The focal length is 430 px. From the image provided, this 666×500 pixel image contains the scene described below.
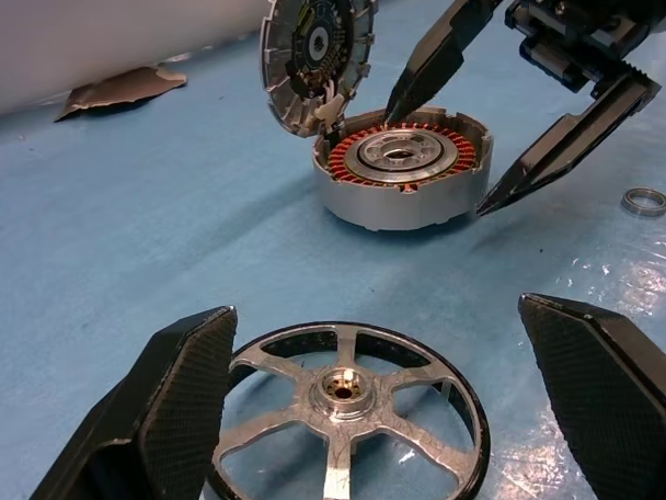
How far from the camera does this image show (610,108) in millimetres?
179

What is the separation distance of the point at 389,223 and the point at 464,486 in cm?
13.4

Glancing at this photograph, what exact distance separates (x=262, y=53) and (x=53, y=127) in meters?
0.323

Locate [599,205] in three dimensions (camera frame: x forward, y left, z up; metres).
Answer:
(0.246, -0.154, 0.026)

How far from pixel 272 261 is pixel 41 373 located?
11.9cm

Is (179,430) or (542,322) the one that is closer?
(179,430)

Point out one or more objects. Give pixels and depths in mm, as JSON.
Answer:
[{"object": "spoked rotor", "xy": [347, 411], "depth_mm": 129}]

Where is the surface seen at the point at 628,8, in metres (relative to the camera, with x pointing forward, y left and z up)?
(0.165, -0.114, 0.093)

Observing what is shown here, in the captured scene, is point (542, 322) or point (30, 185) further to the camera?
point (30, 185)

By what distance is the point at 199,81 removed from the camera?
17.89 inches

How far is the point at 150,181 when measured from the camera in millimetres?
316

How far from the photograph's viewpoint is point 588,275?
8.16 inches

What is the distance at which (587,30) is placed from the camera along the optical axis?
0.173 m

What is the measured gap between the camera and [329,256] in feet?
0.779

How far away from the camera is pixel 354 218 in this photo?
0.229 metres

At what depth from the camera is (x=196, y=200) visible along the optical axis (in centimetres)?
29.0

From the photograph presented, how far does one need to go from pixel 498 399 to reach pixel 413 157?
132mm

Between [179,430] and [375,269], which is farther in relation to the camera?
[375,269]
